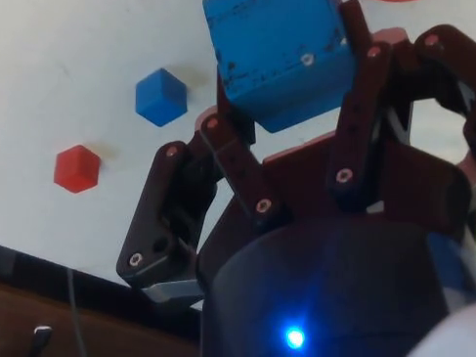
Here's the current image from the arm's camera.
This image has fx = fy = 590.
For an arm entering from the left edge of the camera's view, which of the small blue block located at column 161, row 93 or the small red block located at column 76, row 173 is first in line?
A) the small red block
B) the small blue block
A
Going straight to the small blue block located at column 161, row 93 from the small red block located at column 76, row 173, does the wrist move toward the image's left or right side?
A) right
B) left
A
